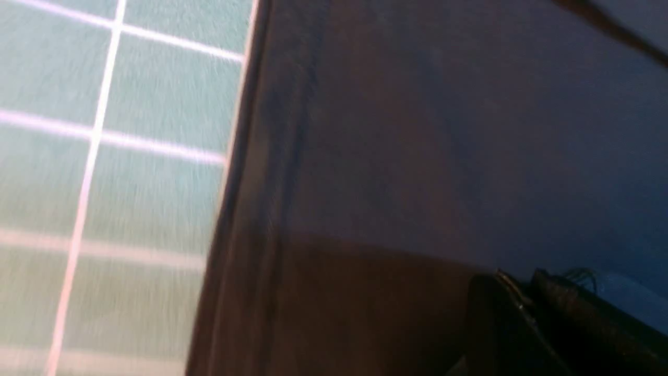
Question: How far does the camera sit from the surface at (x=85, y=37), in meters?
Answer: The range from the camera to the surface at (x=85, y=37) is 0.17 m.

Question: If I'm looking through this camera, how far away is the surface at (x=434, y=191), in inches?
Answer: In camera coordinates, the surface at (x=434, y=191) has a depth of 8 in.

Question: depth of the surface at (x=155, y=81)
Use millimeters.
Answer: The camera sees the surface at (x=155, y=81) at a depth of 177 mm.

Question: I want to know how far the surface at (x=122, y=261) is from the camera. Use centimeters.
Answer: The camera sees the surface at (x=122, y=261) at a depth of 17 cm.

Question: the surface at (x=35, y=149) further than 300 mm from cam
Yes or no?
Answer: No.

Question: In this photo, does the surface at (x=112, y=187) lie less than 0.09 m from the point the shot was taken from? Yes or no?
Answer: No.

